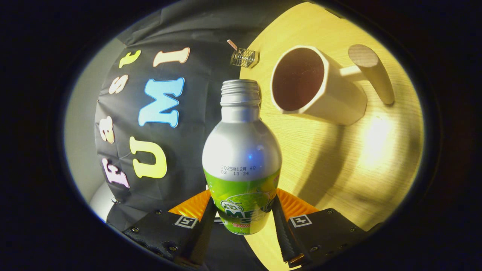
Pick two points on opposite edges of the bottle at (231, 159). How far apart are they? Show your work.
Physical span ≈ 5.9 cm
Edges: (203, 167), (279, 146)
Span in the image = √((279 − 203)² + (167 − 146)²) = 79 px
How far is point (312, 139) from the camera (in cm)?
21.7
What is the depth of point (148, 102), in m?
0.587
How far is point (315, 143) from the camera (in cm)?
21.0
